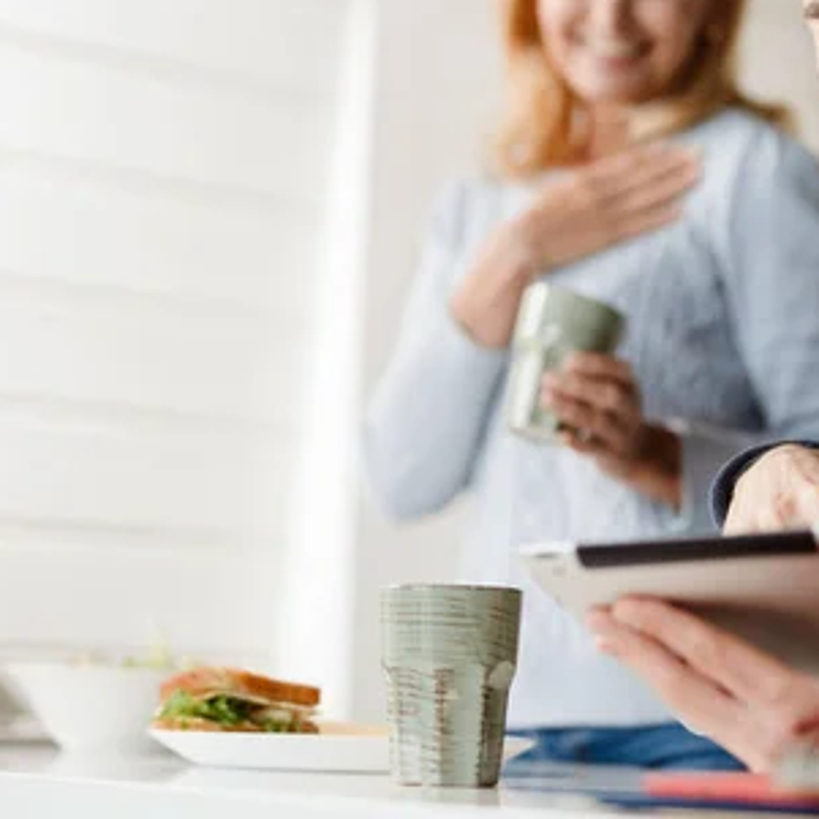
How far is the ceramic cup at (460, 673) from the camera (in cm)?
95.9
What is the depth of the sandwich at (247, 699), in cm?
120.6
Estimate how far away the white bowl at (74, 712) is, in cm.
138.2
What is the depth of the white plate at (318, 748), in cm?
111.0
